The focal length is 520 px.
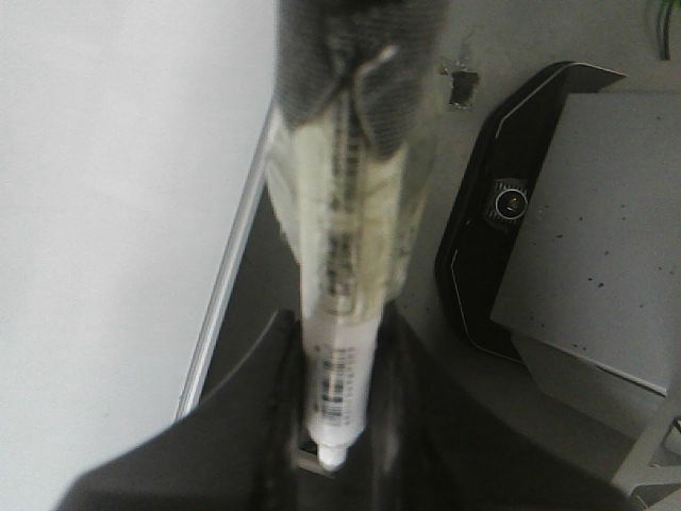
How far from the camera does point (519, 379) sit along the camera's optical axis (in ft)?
3.277

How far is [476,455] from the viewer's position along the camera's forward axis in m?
0.066

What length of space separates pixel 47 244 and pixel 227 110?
0.446ft

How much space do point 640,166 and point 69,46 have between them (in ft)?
1.895

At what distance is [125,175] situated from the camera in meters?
0.304

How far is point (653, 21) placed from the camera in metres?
0.954

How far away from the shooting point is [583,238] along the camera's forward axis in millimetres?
654

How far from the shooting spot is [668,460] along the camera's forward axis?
42.9 cm

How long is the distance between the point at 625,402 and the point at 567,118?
0.399 meters

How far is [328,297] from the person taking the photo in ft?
0.307

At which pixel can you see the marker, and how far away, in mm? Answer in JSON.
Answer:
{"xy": [341, 320], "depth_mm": 96}

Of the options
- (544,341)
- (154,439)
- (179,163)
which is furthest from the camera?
(544,341)

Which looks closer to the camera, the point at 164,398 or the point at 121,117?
the point at 121,117

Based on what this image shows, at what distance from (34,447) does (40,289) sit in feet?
0.336

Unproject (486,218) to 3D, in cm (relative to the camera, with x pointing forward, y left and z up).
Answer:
(87.1, -24.2, 2.2)

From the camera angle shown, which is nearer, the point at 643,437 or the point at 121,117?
the point at 121,117

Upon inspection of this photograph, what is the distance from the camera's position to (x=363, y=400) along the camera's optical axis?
0.108 m

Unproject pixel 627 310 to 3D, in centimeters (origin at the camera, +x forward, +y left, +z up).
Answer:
(55.3, -30.0, -8.3)
